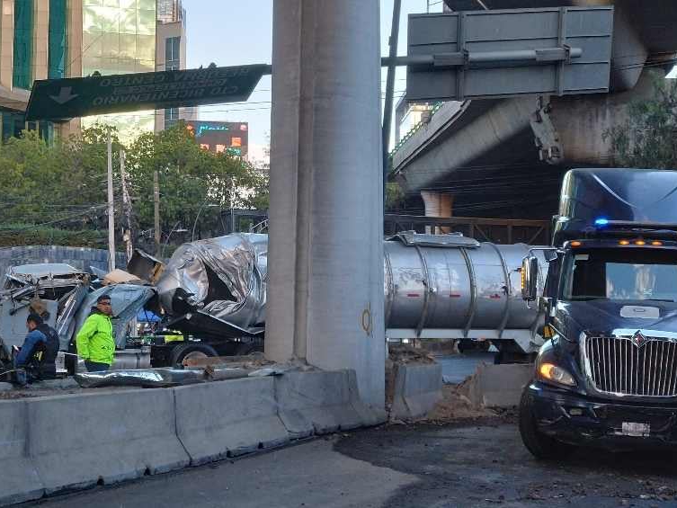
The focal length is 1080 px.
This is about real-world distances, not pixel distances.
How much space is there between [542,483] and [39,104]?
1058 centimetres

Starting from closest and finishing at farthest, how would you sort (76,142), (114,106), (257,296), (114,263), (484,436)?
1. (484,436)
2. (114,106)
3. (257,296)
4. (114,263)
5. (76,142)

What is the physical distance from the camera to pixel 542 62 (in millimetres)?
17740

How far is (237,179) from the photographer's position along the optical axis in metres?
64.6

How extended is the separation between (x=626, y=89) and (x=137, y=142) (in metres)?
36.9

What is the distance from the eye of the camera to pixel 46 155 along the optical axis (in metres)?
63.0

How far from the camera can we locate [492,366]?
17.5 metres

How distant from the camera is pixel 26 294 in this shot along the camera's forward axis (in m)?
23.3

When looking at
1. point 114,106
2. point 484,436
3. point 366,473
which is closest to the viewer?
point 366,473

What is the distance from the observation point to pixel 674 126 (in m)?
30.0

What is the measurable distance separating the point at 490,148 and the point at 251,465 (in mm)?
32796

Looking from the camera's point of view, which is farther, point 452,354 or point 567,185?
point 452,354

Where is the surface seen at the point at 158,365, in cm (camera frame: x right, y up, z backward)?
(-405, -251, -2430)

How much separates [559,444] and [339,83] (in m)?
5.89

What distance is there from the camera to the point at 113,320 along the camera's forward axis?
24024 mm

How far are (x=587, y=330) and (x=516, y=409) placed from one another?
20.4 feet

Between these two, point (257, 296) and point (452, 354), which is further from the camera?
point (452, 354)

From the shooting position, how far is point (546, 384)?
11.4 metres

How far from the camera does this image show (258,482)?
9.92m

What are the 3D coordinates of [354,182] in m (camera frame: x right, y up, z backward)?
(0.22, 0.99, -14.97)

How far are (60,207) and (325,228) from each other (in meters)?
49.0

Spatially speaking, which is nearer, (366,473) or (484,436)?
(366,473)

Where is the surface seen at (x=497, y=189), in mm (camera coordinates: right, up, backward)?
(7724, 3145, -52930)
